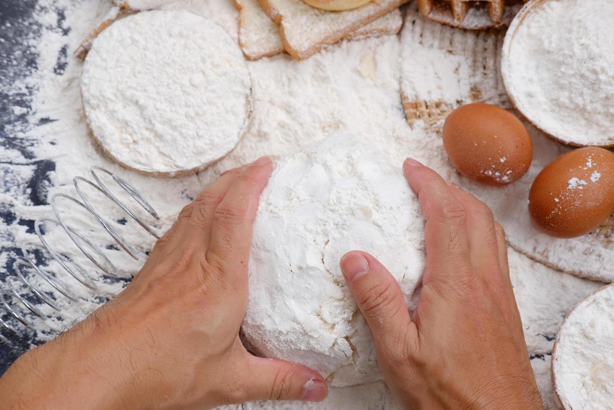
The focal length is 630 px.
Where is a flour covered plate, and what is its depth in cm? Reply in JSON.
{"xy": [166, 91], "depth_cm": 39.4}
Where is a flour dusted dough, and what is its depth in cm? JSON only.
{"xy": [314, 247], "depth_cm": 33.0}
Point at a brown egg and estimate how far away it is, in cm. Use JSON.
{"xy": [487, 144], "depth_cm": 36.6}
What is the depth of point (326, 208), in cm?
33.4
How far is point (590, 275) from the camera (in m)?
0.388
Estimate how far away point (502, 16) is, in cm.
41.4
